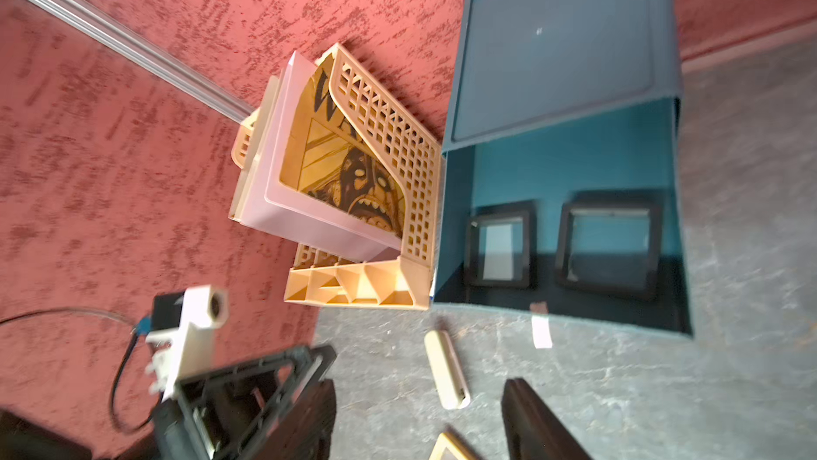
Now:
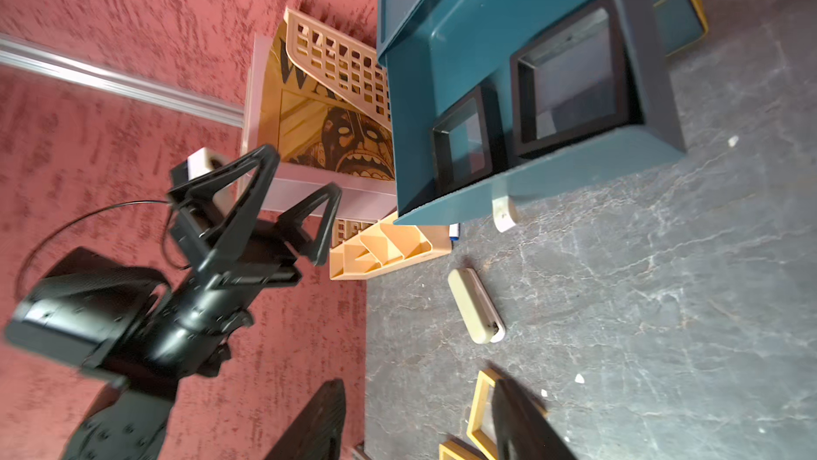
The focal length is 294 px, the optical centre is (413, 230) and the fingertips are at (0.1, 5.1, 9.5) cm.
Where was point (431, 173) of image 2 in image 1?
[462, 260]
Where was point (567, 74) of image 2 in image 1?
[603, 235]
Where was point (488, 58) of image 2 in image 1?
[534, 186]
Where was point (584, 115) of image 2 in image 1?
[616, 278]
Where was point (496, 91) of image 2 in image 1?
[536, 215]
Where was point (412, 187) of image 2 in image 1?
[446, 272]
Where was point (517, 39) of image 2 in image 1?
[565, 186]
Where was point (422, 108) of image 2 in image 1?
[464, 201]
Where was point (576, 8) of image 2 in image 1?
[621, 192]
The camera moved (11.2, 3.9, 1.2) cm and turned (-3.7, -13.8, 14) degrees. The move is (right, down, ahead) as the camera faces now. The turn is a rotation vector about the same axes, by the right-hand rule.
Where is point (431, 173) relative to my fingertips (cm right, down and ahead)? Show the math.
Match in image 1: (462, 260)
Lens distortion: small
Without the rotation = (462, 260) rotated by (3.7, 13.8, -14) degrees = (542, 220)
Disparity in x = 542 - 431 = 111 px
Pixels from centre = 542 - 413 = 129 px
Depth = (focal length * move right - pixels from centre * move ahead) / disparity = (294 * 11.2 - 129 * 1.2) / 111 = (3292.8 - 154.8) / 111 = 3138 / 111 = 28.3 cm
Right of the camera: about 1.8 cm
Down from the camera: about -5.1 cm
Offset = (right, down, depth) - fingertips = (1.8, -5.1, 28.3) - (0.1, 5.1, 9.5) = (1.7, -10.2, 18.8) cm
Is that point where the fingertips would close? no
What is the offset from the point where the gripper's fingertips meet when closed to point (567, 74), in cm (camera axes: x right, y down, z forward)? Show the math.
Match in image 1: (603, 235)
Lens distortion: small
Without the rotation = (603, 235) rotated by (3.7, 13.8, -14) degrees = (717, 148)
Disparity in x = 717 - 567 = 150 px
Pixels from centre = 717 - 413 = 304 px
Depth = (focal length * move right - pixels from centre * move ahead) / disparity = (294 * 11.2 - 304 * 1.2) / 150 = (3292.8 - 364.8) / 150 = 2928 / 150 = 19.5 cm
Right of the camera: about 10.3 cm
Down from the camera: about -9.6 cm
Offset = (right, down, depth) - fingertips = (10.3, -9.6, 19.5) - (0.1, 5.1, 9.5) = (10.2, -14.7, 10.0) cm
Is that point where the fingertips would close? no
